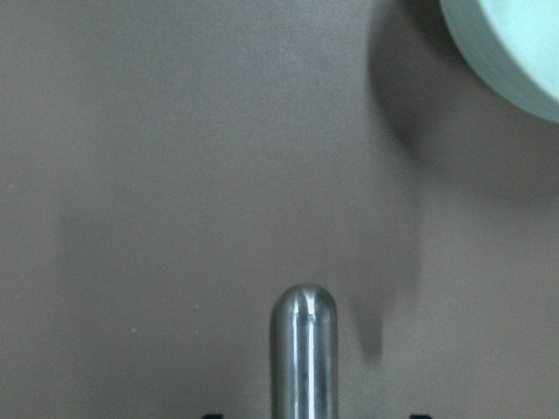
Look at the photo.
What's the camera's distance to the surface at [250, 31]? 16.7 centimeters
Depth reading at the surface at [223, 238]? 17.2 centimeters
Can you measure the surface at [223, 140] to the surface at [167, 185]? 3.0 centimeters
How far off is the surface at [167, 185] from whoever took this picture? 16.9 centimeters
